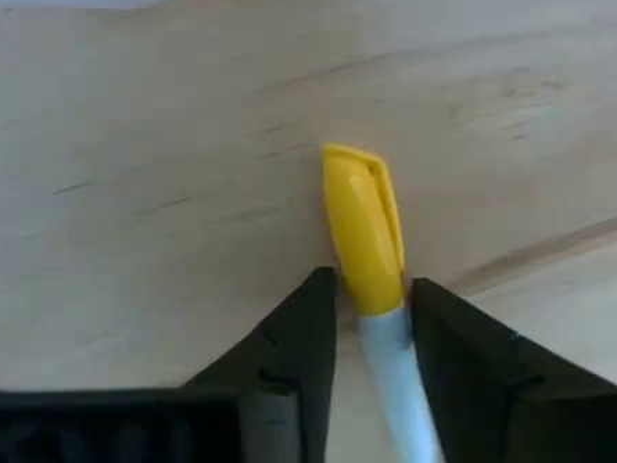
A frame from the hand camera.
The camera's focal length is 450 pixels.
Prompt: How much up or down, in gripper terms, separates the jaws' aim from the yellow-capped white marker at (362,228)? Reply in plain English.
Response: Approximately 2.2 cm up.

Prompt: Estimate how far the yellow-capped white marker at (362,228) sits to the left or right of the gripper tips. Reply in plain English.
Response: Something like 0.4 cm left.

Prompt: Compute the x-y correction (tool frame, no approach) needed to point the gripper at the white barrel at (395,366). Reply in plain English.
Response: Roughly 0.4 cm right and 1.1 cm down.

